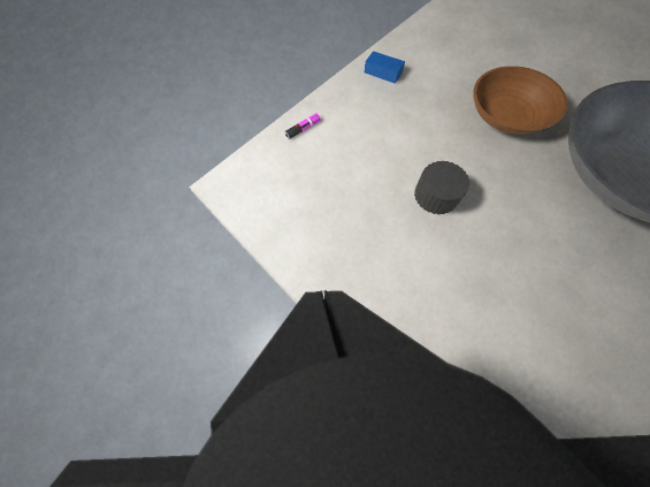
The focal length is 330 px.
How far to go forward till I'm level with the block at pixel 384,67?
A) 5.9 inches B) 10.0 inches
B
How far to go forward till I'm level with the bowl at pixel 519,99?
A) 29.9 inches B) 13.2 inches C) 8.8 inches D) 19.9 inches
C
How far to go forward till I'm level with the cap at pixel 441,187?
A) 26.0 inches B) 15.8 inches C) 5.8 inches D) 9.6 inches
C
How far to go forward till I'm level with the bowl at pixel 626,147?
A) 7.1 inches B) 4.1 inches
A
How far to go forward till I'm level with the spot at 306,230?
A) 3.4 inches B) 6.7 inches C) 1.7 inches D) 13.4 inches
B
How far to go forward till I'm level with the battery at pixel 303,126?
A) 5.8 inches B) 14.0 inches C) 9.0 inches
C
